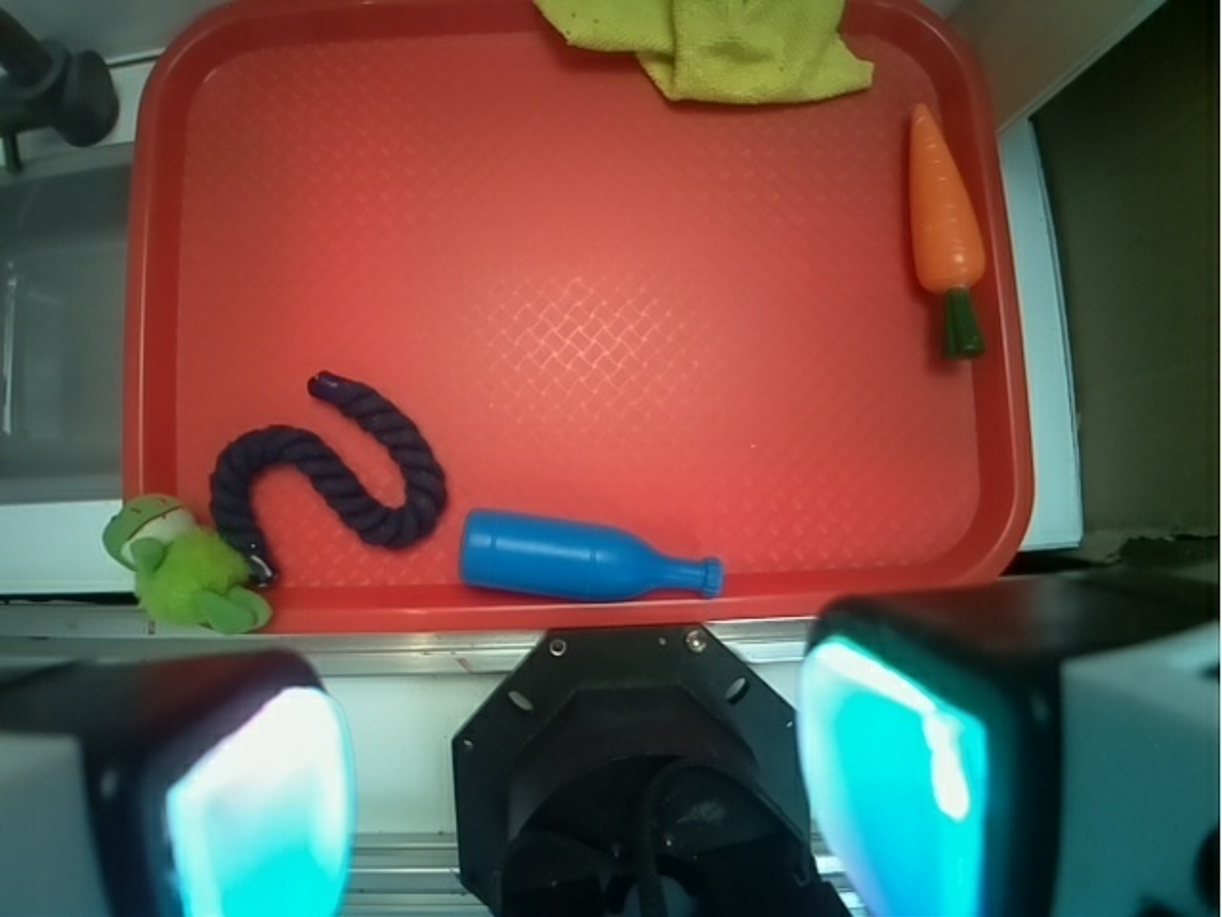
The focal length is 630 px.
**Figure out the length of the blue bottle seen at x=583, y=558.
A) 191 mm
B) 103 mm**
B)

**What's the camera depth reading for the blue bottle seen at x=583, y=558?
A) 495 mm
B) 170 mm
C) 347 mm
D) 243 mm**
D)

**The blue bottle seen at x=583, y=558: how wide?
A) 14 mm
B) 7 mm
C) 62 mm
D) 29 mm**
D)

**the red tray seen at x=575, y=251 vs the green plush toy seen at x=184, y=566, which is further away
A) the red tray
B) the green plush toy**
A)

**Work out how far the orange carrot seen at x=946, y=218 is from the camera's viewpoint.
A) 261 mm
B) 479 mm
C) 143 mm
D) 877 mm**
A)

